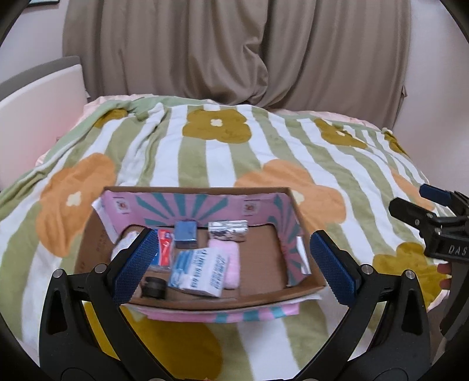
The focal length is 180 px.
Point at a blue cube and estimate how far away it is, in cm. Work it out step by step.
Position in the image: (185, 231)
Edge pixels: (173, 235), (197, 235)
Size in pixels = 197 − 173 = 24 px
Actual size ≈ 3.9 cm
Depth = focal length × actual size / size in pixels = 180 × 3.9 / 24 = 29.2 cm
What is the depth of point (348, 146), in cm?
59.9
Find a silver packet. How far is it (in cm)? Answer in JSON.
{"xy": [228, 230], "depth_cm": 27.8}
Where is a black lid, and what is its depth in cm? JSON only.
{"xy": [154, 287], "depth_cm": 21.0}
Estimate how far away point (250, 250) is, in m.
0.301
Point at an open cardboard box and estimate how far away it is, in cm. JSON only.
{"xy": [304, 288], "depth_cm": 17.8}
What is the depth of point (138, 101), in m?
0.656
